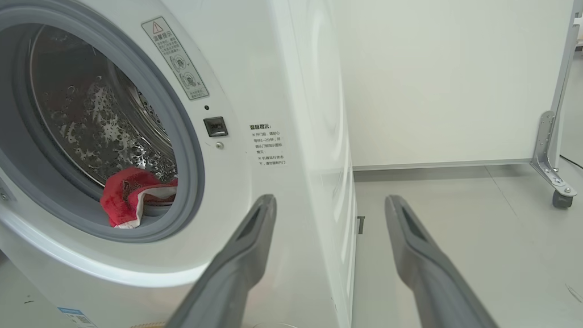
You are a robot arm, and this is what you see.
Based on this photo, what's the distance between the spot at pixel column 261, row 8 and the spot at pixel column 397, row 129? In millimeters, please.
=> approximately 675 mm
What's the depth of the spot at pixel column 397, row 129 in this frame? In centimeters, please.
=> approximately 79.9 cm
